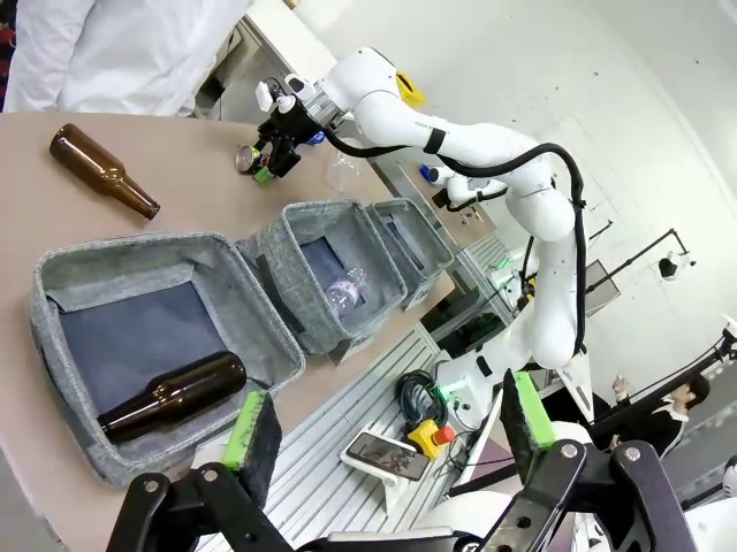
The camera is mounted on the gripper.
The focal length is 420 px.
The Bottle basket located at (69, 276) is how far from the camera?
38 centimeters
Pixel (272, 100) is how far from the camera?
71 centimeters
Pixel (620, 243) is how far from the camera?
293 centimeters
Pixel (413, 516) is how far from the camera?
78 centimeters
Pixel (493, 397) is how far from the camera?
116 centimeters
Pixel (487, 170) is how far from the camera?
68 centimeters
